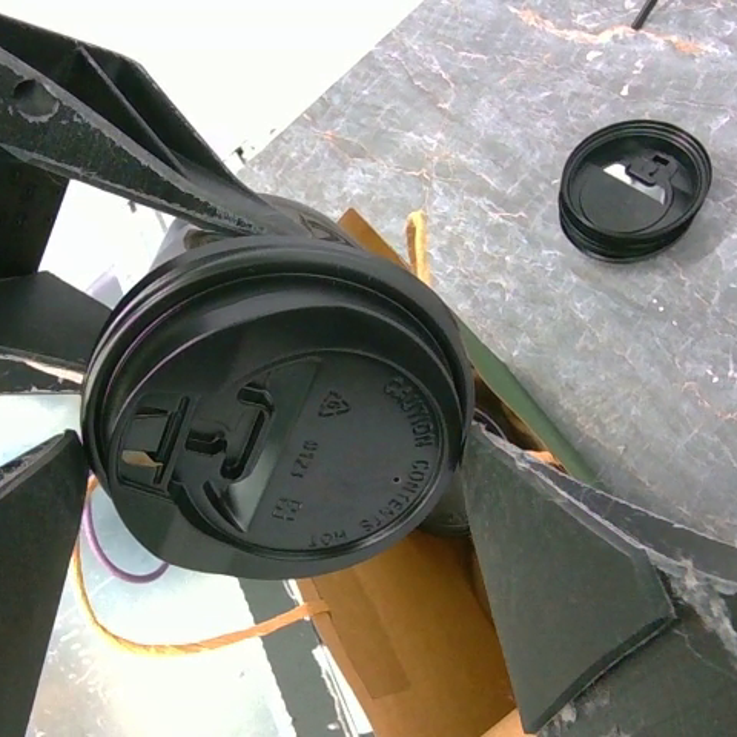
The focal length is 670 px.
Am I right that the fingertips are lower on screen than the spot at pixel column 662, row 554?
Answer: No.
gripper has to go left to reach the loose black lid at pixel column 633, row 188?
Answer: No
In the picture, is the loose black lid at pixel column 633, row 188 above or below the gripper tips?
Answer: In the picture, the loose black lid at pixel column 633, row 188 is above the gripper tips.
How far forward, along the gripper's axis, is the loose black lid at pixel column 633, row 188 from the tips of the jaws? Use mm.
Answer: The loose black lid at pixel column 633, row 188: 311 mm.
